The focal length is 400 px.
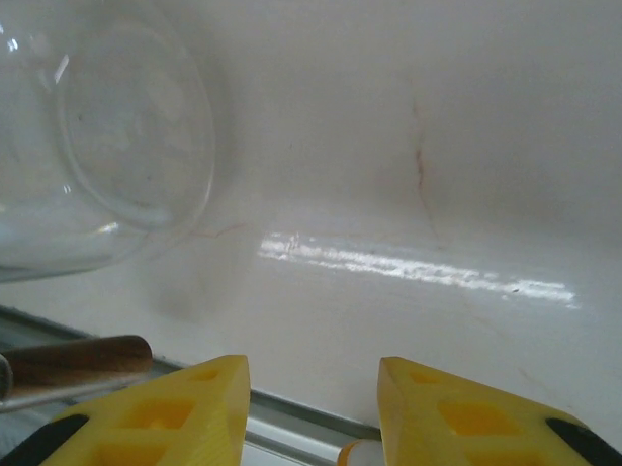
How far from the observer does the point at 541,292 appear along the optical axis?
135 millimetres

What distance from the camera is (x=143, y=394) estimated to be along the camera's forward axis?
7.1 cm

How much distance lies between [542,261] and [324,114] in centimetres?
9.0

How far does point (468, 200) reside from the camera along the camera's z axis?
5.31 inches

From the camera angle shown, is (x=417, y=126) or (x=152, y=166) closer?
(x=417, y=126)

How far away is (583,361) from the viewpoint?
0.14m

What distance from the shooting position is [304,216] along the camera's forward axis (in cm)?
16.0

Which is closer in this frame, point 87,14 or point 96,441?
point 96,441

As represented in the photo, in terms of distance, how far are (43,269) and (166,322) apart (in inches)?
3.66

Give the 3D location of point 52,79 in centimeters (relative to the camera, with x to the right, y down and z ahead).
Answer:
(-12.5, -7.4, 18.9)

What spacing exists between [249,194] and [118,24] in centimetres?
9.1

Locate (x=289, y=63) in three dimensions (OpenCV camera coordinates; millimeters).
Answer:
(-8, -62, 144)

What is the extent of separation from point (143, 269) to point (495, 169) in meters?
0.17

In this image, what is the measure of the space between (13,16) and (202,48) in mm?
108

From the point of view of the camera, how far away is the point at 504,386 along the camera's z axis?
0.15m

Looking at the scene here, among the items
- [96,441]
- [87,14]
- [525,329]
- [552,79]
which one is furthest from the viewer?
[87,14]

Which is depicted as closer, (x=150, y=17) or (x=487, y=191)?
(x=487, y=191)

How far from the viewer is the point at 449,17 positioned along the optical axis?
0.12 metres

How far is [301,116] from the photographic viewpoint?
0.15 meters

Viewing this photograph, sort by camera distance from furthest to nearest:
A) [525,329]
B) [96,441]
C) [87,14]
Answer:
[87,14]
[525,329]
[96,441]

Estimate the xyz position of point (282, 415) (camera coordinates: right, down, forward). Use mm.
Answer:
(-14, 93, 200)

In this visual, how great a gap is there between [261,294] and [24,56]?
16.4 centimetres

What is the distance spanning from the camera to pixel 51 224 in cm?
22.3
